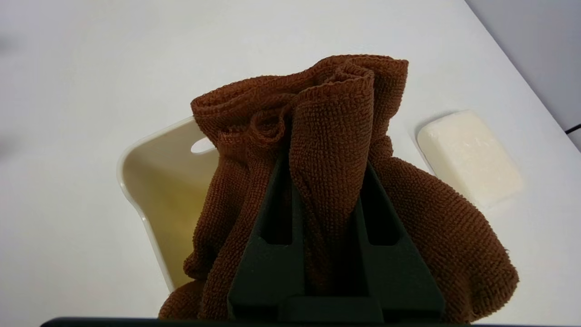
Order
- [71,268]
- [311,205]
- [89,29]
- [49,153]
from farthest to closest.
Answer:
[89,29] → [49,153] → [71,268] → [311,205]

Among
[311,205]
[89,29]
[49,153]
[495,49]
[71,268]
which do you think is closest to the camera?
[311,205]

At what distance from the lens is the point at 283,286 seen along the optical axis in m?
0.061

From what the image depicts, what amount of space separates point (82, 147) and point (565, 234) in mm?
423

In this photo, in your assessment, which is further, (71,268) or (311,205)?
(71,268)

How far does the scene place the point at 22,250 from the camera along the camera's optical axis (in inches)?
7.94

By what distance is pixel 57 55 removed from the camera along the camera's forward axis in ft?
0.841

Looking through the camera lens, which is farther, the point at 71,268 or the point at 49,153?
the point at 49,153

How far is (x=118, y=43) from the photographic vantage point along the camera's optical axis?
0.269 metres

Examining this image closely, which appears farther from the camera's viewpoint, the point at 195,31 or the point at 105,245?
the point at 195,31

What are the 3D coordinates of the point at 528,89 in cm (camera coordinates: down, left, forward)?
(-8.2, -25.3, 31.3)

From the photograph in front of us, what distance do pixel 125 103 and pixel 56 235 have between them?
0.374ft

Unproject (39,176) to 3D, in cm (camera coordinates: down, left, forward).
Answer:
(0.8, 19.1, 21.9)

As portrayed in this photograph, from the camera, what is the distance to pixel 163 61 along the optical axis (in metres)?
0.268

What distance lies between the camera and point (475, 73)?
312mm

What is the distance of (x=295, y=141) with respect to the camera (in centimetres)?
8.9

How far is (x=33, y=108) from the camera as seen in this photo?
0.237 metres

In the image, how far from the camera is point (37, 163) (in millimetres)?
222

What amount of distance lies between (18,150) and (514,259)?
0.413m

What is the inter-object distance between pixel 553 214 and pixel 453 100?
0.140 m

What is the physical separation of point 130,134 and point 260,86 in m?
0.177

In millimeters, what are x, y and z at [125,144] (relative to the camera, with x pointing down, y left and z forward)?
(-17, 135, 236)

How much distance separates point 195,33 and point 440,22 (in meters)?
0.269
